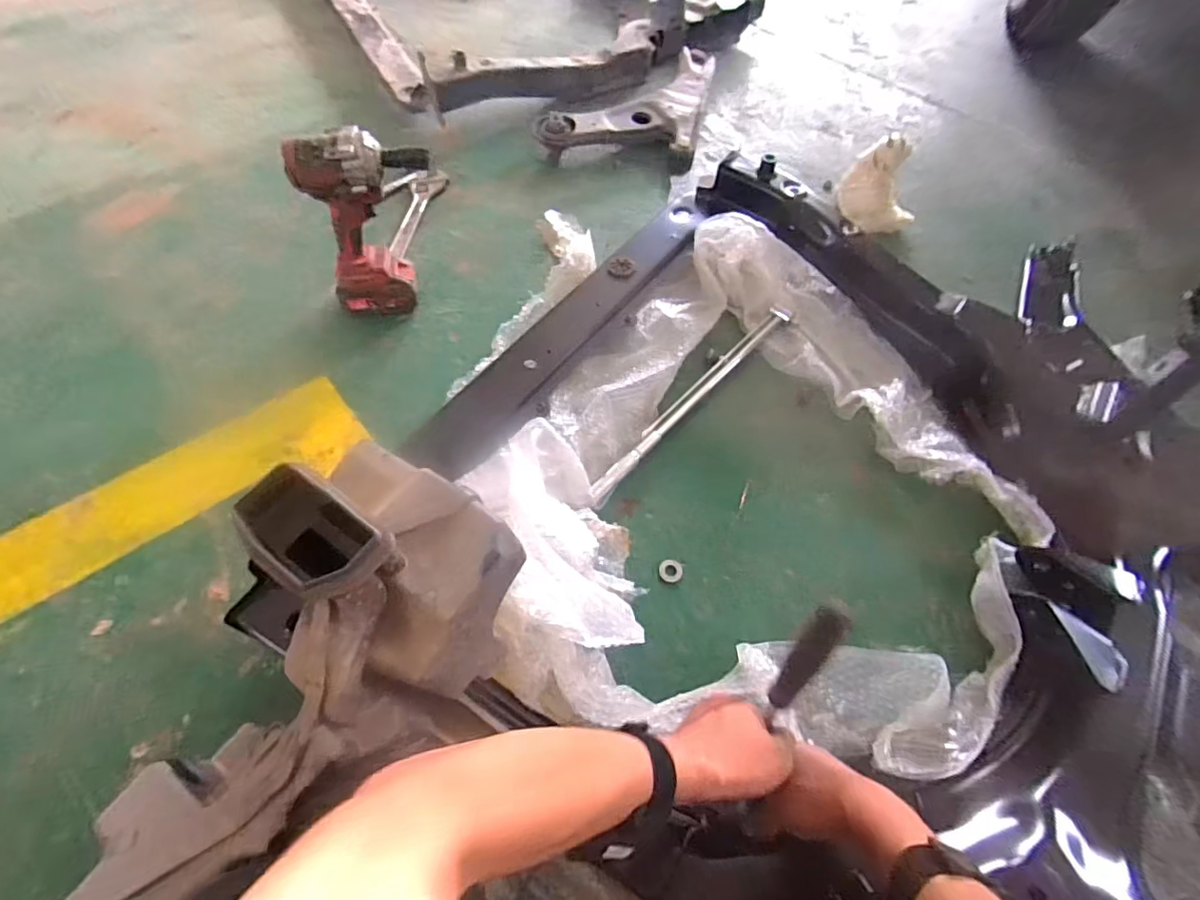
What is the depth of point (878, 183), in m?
0.979
